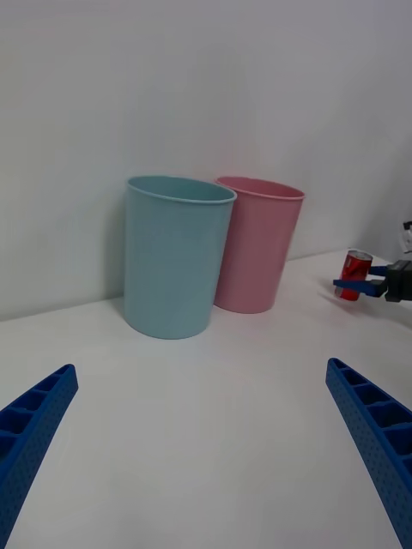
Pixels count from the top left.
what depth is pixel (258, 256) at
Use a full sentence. The camera sees pixel (258, 256) at a depth of 57.6 cm.
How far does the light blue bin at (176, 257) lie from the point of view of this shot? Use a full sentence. Looking through the camera, the light blue bin at (176, 257) is about 46.1 cm away.
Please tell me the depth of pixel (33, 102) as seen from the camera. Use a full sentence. The camera is separated from pixel (33, 102) by 43.0 cm.
